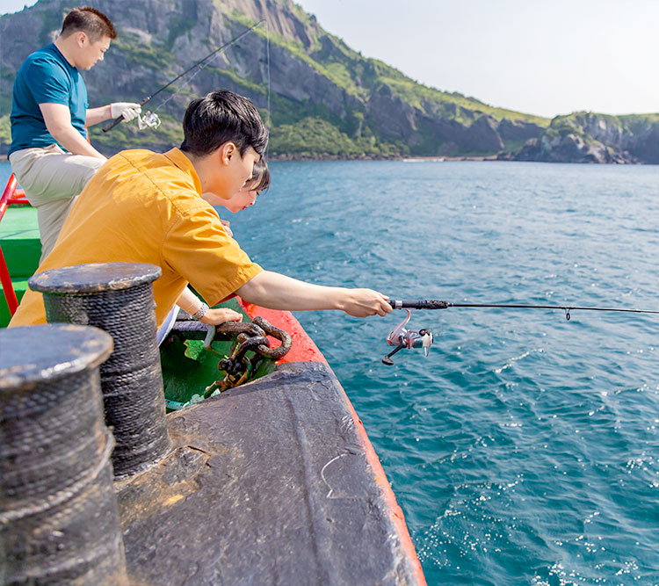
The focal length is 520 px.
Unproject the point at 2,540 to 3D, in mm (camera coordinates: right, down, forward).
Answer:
(-812, 615, 1295)

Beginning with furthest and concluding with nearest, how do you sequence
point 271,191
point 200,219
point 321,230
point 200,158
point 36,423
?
point 271,191
point 321,230
point 200,158
point 200,219
point 36,423

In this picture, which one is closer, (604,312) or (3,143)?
(604,312)

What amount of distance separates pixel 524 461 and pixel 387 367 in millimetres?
2945

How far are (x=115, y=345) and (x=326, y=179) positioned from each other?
55081 millimetres

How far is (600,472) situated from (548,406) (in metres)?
1.44

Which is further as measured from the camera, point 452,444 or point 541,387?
point 541,387

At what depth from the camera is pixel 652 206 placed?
102 feet

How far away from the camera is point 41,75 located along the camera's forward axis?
413 centimetres

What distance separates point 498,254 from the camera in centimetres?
1652

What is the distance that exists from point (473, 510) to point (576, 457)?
1.62 meters

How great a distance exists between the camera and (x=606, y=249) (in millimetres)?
17625

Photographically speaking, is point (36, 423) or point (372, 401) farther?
point (372, 401)

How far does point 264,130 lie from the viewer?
115 inches

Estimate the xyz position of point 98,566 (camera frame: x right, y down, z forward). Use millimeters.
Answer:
(-648, 768, 1467)

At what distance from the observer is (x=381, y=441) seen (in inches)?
246

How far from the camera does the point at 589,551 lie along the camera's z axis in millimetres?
4492

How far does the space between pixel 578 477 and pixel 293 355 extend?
3.61 m

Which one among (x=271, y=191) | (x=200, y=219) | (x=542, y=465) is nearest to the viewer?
(x=200, y=219)

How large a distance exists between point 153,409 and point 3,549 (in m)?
1.06

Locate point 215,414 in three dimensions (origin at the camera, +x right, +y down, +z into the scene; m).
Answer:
(-0.62, 0.66, 2.86)

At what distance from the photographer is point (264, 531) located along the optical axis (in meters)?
2.00

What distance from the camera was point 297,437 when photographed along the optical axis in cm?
263
